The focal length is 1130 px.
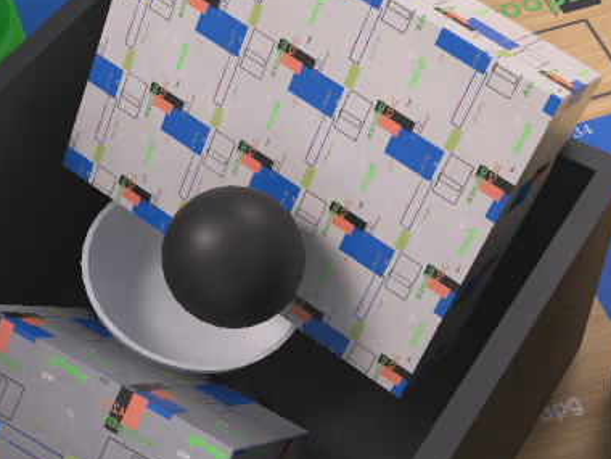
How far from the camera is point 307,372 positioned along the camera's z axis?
0.663 metres

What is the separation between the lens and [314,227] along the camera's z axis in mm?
548

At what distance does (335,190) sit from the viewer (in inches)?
21.11

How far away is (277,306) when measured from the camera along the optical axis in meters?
0.520

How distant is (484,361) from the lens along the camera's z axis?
0.471 m

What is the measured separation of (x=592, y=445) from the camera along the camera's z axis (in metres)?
0.627

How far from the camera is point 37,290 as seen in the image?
2.228ft

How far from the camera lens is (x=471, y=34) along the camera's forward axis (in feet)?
1.624

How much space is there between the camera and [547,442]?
63.0cm

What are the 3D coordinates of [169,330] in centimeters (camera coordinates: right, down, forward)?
(-7.5, 5.6, 63.0)
